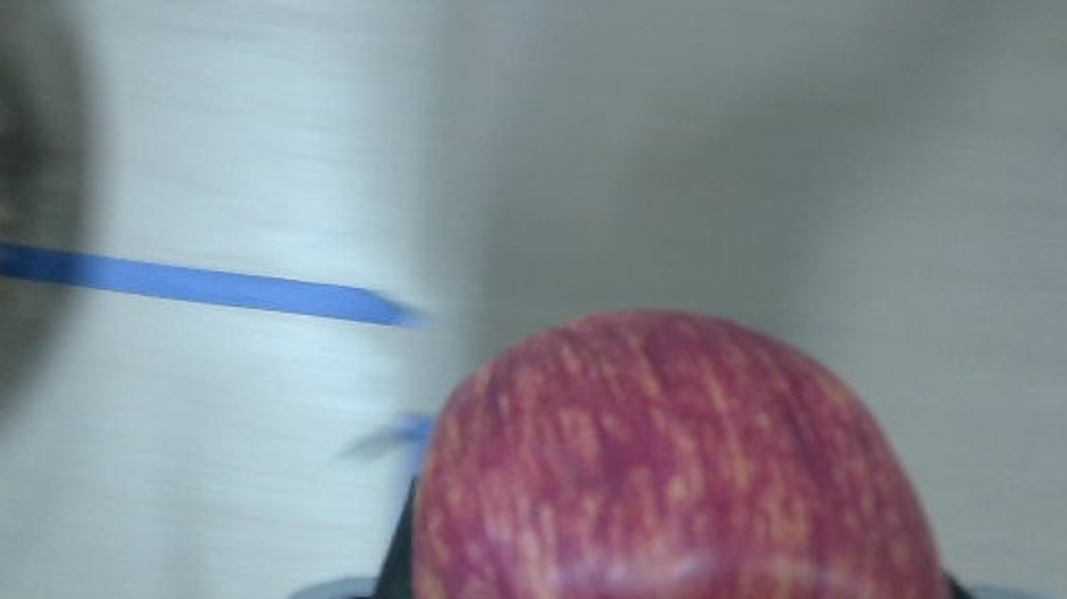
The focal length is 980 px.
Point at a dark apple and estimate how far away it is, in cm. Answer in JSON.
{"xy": [671, 520], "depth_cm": 11.1}
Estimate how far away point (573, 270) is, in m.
0.274
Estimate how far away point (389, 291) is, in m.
0.279
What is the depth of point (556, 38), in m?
0.258
